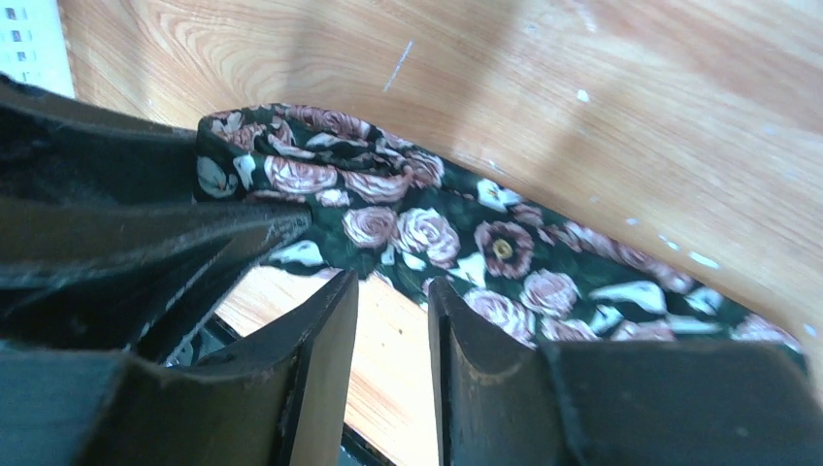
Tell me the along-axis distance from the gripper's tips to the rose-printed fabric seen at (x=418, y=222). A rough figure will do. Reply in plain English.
Measured along the approach axis, the fingertips are short of the rose-printed fabric seen at (x=418, y=222) by 3 centimetres.
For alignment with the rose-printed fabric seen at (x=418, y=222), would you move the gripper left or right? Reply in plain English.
With respect to the fingers, the rose-printed fabric seen at (x=418, y=222) is located on the right.
